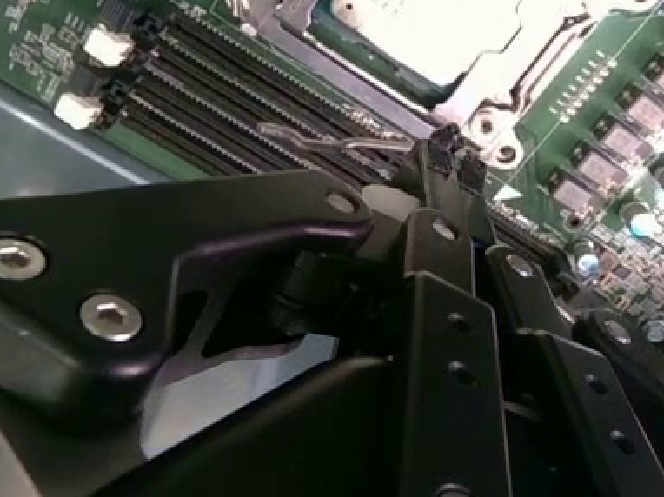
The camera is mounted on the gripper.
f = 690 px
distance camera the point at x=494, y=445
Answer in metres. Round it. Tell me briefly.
From the viewpoint of this photo, the point at x=494, y=445 is 0.08 m away.
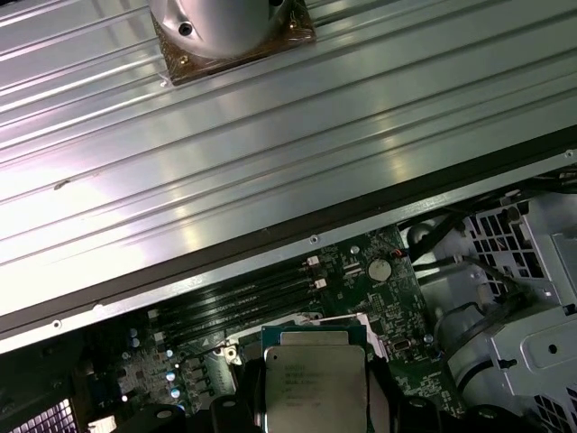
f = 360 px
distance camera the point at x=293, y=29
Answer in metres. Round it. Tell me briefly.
From the viewpoint of this photo, the point at x=293, y=29 is 0.37 m away.
